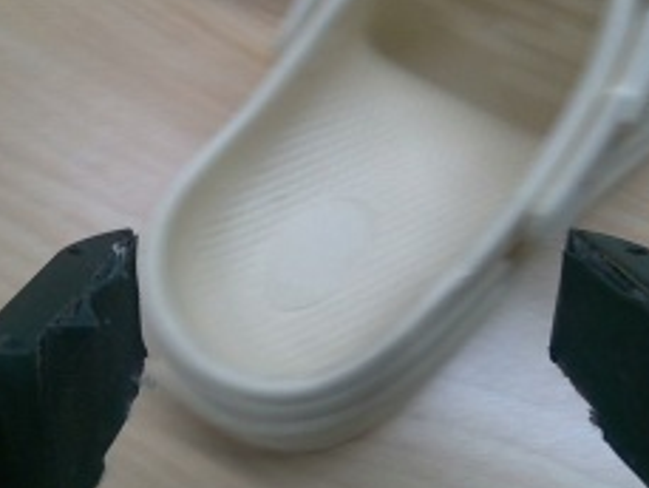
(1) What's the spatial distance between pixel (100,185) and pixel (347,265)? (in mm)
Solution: 102 mm.
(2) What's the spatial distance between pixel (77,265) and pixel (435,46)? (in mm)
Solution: 159 mm.
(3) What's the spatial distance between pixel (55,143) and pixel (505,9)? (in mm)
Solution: 172 mm.
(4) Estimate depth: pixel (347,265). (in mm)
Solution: 178 mm.
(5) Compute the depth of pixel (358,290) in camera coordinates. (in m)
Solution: 0.176 m.
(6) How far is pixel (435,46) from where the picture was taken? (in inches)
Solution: 8.2 in.
